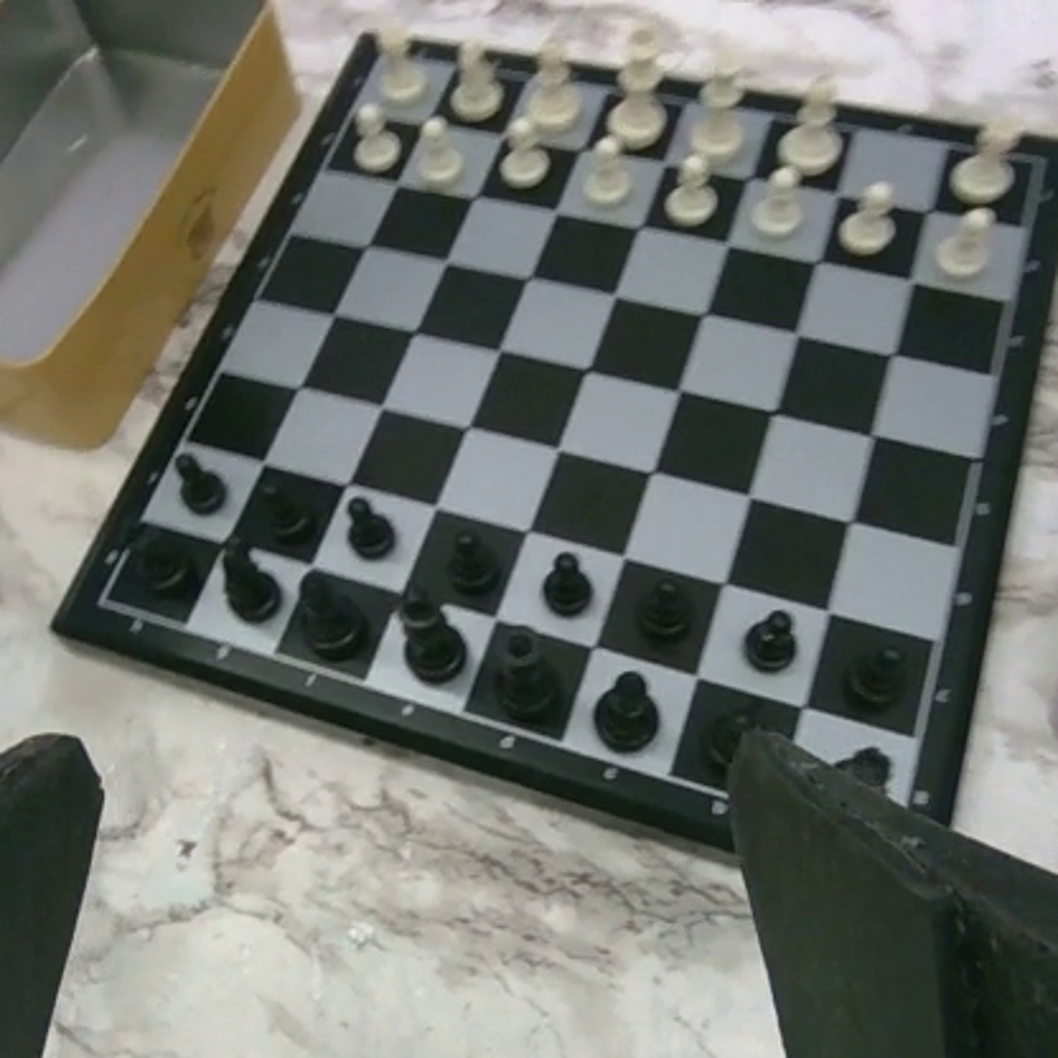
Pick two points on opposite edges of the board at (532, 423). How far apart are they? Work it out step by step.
Physical span: about 28.0 cm
Endpoints: (191, 357), (1007, 517)
Apparent span = sqrt((1007 - 191)^2 + (517 - 357)^2) = 832 px
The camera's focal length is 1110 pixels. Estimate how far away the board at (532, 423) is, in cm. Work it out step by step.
Distance = focal length * physical span / apparent span = 1110 * 28.0 / 832 = 37.4 cm
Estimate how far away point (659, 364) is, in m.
0.373
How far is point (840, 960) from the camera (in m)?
0.109
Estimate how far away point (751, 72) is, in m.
0.444
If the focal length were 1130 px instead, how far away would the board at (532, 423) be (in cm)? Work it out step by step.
Distance = focal length * physical span / apparent span = 1130 * 28.0 / 832 = 38.0 cm
